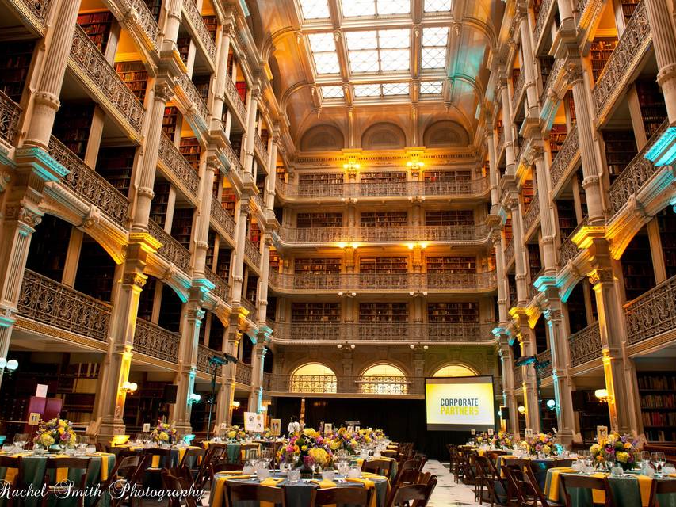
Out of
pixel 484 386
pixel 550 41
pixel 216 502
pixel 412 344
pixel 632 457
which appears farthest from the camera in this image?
pixel 412 344

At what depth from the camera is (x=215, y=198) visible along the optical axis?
50.1 ft

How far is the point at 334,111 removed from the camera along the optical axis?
24196mm

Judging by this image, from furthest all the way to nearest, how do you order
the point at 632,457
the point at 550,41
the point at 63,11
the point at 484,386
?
the point at 484,386 > the point at 550,41 > the point at 63,11 > the point at 632,457

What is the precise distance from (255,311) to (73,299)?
34.7 feet

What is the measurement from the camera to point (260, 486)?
12.4 feet

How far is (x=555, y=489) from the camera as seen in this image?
19.5ft

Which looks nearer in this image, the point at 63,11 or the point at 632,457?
the point at 632,457

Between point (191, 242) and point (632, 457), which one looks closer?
point (632, 457)

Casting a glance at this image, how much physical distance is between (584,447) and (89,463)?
897 cm

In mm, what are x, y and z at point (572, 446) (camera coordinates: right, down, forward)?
(4649, 3823, 10526)

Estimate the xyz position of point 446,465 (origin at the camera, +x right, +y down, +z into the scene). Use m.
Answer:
(3.66, 7.14, 17.99)

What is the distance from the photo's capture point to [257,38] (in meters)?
18.7

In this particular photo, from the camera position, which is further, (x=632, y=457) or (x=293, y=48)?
(x=293, y=48)

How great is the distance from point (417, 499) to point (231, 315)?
1206 centimetres

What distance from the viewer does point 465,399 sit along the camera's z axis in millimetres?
17979

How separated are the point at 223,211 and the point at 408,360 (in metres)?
10.2

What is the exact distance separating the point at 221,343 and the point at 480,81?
1401cm

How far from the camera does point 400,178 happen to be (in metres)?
23.9

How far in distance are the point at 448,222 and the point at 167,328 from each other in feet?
44.6

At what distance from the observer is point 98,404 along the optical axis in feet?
30.7

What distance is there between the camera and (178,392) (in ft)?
40.4

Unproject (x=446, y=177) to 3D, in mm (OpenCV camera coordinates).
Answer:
(4838, -3405, 23767)
